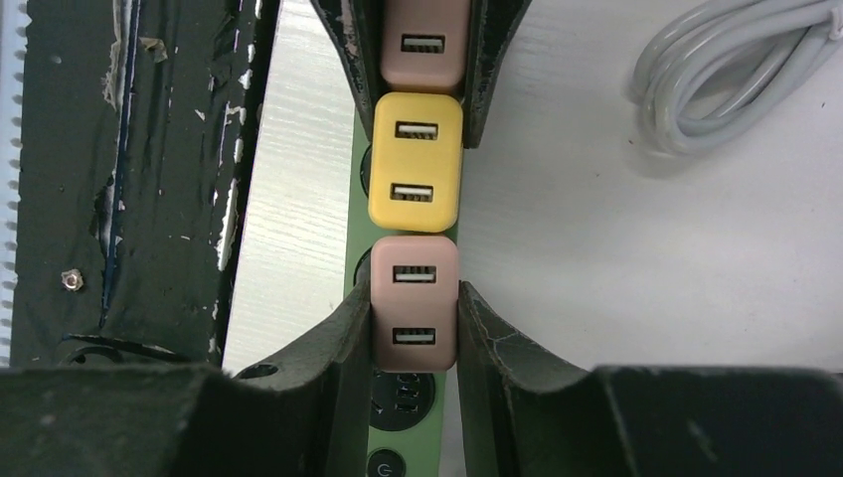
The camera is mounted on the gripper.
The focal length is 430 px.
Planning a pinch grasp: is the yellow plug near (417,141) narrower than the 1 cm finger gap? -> No
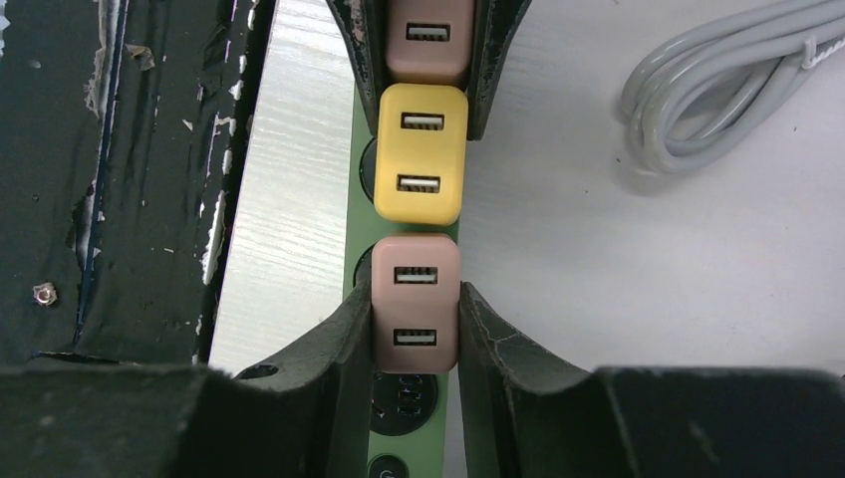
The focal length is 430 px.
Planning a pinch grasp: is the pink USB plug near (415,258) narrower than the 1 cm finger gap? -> No
